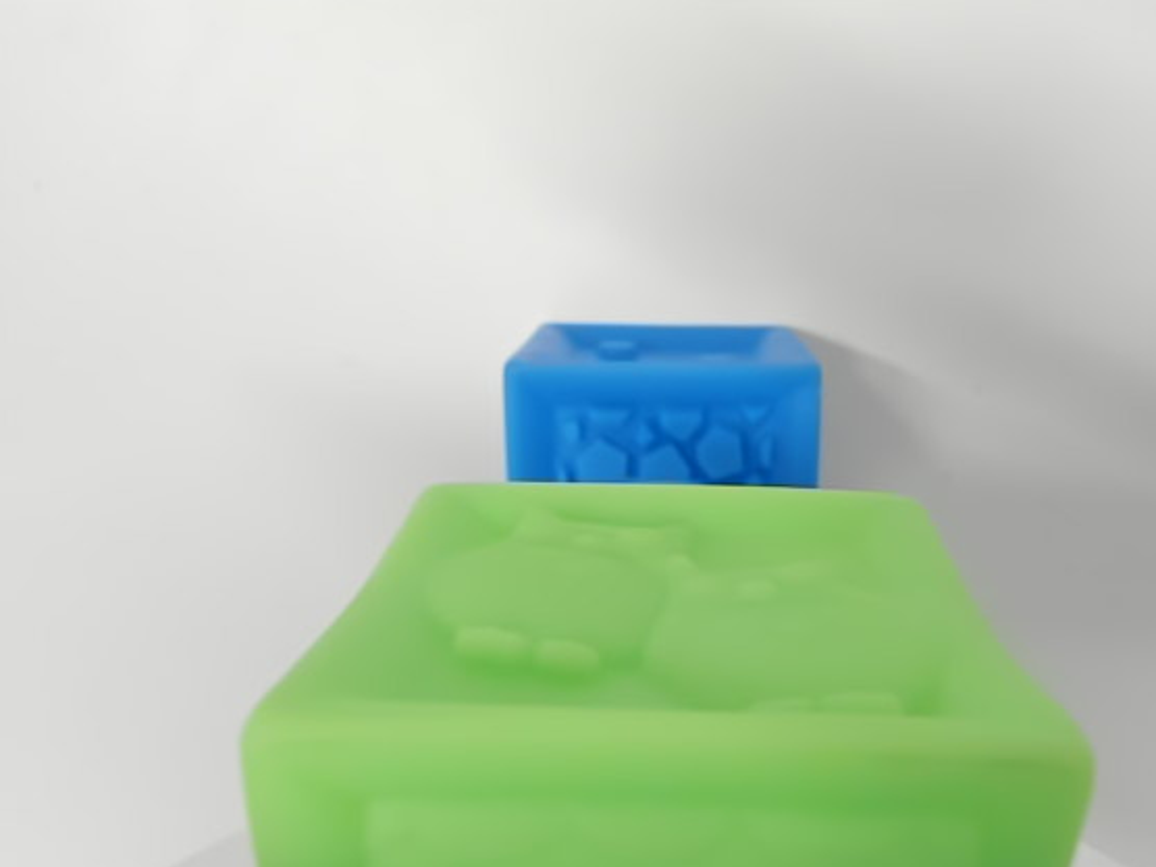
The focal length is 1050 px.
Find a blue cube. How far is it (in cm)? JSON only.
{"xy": [666, 406], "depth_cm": 18.1}
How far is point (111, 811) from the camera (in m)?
0.260
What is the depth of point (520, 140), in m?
0.217
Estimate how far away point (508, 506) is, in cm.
10.3
